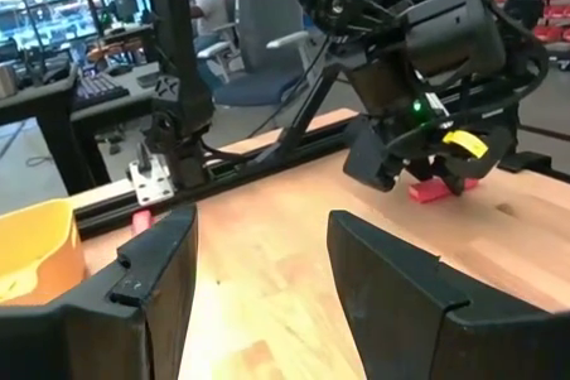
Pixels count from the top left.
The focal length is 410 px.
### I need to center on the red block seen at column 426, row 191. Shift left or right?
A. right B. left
A

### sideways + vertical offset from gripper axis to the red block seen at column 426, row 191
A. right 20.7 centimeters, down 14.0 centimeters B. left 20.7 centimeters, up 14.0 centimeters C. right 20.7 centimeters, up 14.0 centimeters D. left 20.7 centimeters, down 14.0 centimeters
A

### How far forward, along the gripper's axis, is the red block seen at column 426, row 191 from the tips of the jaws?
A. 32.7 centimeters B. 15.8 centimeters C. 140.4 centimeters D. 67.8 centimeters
A

